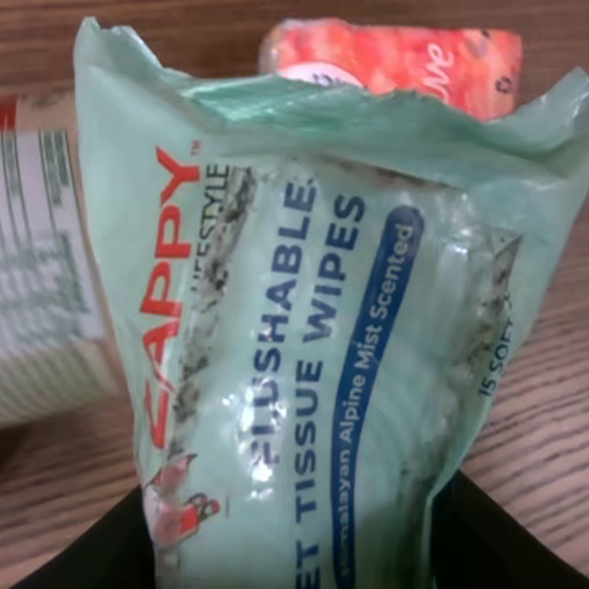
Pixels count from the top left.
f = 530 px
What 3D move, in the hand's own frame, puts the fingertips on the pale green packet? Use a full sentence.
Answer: For the tool tip to get to the pale green packet, move it 2 mm right, 53 mm up and 9 mm back.
